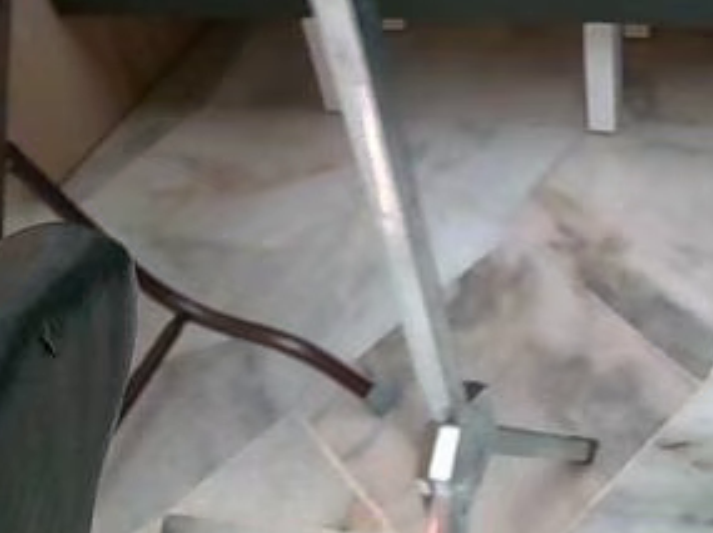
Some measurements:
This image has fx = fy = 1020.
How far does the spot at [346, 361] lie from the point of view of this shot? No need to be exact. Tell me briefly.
Roughly 1122 millimeters from the viewpoint.
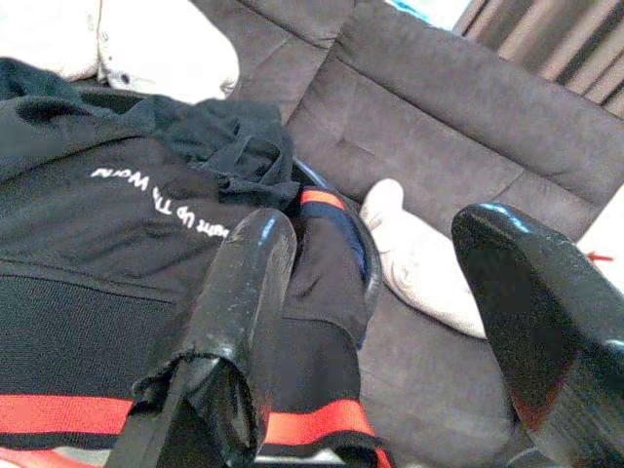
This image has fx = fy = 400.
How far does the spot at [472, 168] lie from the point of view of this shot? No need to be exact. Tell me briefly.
Roughly 1010 millimeters from the viewpoint.
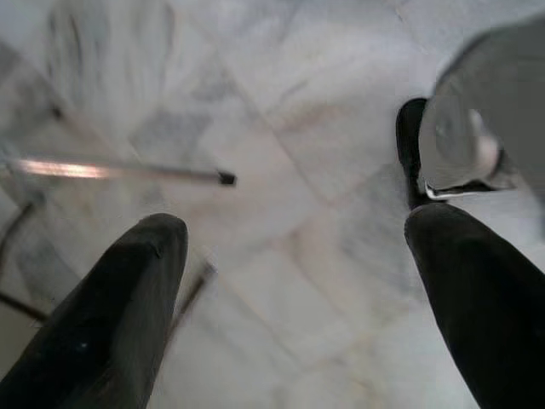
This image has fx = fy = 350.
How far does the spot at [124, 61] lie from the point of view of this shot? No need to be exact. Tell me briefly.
Roughly 694 millimeters from the viewpoint.
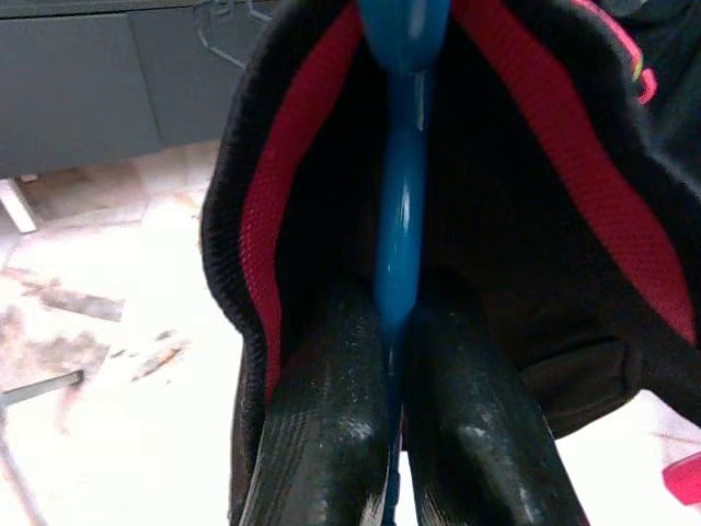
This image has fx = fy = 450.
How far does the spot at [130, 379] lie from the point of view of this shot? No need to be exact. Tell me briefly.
Roughly 922 millimeters from the viewpoint.
